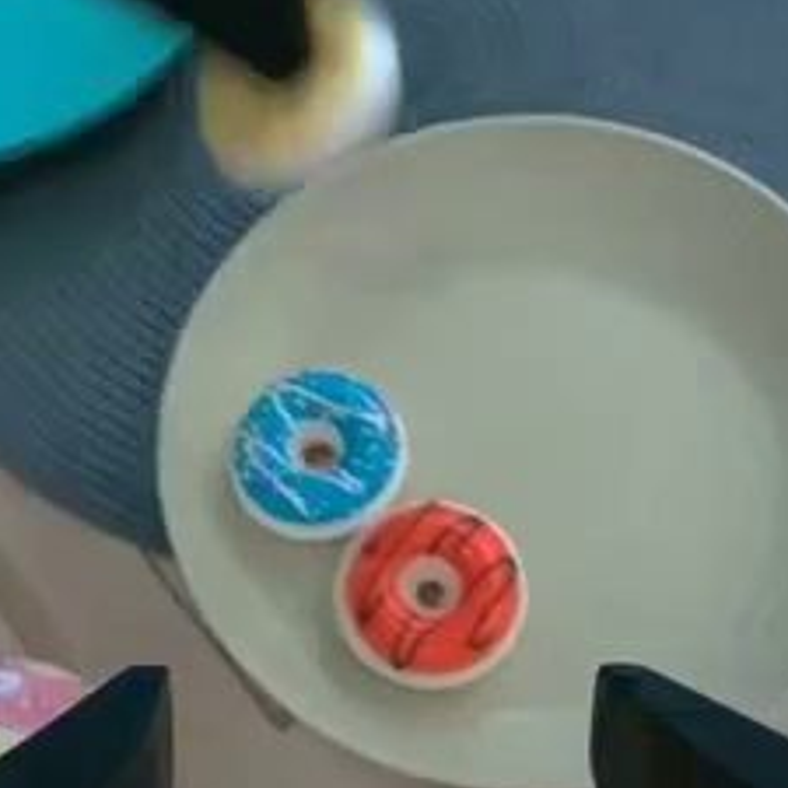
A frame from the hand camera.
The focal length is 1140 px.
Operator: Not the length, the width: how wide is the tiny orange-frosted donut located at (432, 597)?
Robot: 4.9 cm
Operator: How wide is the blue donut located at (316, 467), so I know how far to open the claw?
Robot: 4.8 cm
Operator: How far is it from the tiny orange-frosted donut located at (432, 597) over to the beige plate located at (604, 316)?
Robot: 10.4 cm
